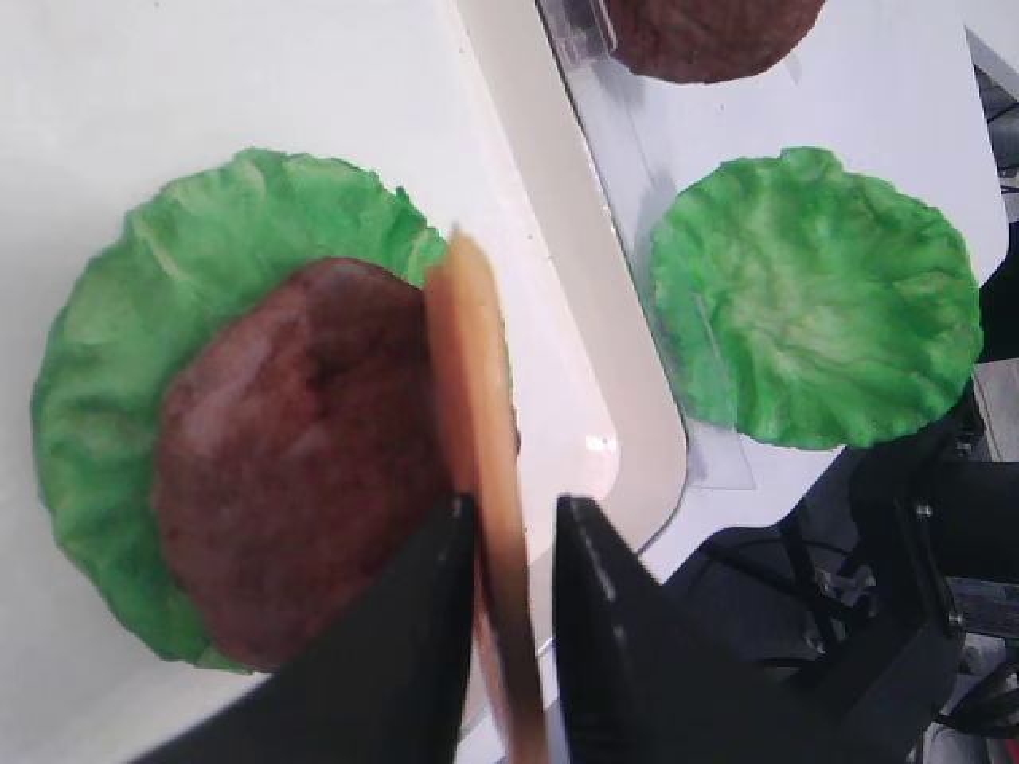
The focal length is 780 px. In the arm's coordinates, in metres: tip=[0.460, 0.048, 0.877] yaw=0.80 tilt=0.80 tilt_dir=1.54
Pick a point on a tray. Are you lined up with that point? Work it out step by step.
Tray: at (129, 94)
Going straight down, the gripper lands at: (347, 507)
Gap right in the image ≈ -0.039 m
Gap up in the image ≈ 0.095 m
Image right, in the arm's axes = (cos(yaw), sin(yaw)) = (cos(0.80), sin(0.80)) = (0.697, 0.717)
Image up, in the arm's axes = (-sin(yaw), cos(yaw)) = (-0.717, 0.697)
Move = gap right × image right + gap up × image up = -0.039 × (0.697, 0.717) + 0.095 × (-0.717, 0.697) = (-0.095, 0.038) m
New position = tip + move = (0.460, 0.048) + (-0.095, 0.038) = (0.365, 0.086) m
Distance to move = √((-0.095)² + 0.038²) = 0.102 m
Lined up (within 0.02 m)? 0.102 ≥ 0.02, so no
